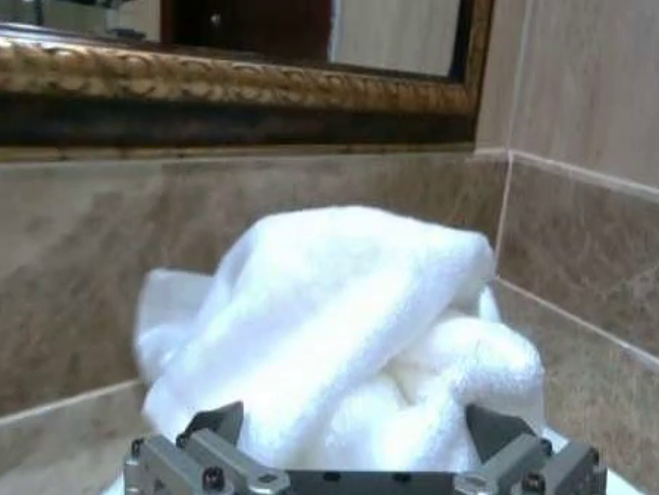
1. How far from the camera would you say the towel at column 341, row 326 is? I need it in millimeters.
Approx. 217 mm.
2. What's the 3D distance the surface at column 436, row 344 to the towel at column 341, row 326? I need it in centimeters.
Approx. 4.4 cm.
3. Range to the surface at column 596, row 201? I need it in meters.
Approx. 0.484 m.
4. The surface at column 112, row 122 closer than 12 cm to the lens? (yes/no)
No.
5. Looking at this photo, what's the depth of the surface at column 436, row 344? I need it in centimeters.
Approx. 21.9 cm.
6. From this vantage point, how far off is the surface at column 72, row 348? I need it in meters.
Approx. 0.302 m.
